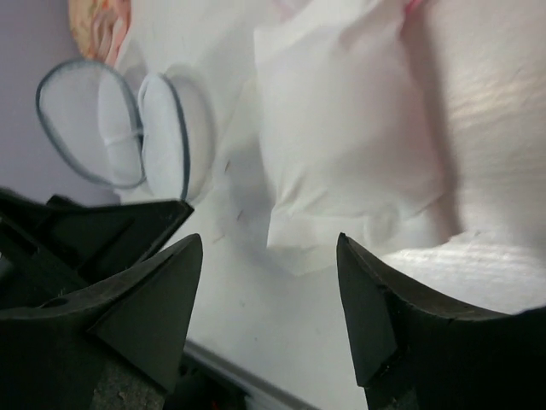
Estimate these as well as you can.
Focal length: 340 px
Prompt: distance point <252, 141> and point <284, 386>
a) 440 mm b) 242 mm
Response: b

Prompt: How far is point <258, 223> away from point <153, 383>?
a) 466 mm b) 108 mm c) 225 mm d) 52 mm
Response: c

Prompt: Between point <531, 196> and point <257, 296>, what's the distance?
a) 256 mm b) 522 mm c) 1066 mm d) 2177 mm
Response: a

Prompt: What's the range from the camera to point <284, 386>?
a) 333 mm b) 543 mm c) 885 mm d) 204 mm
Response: a

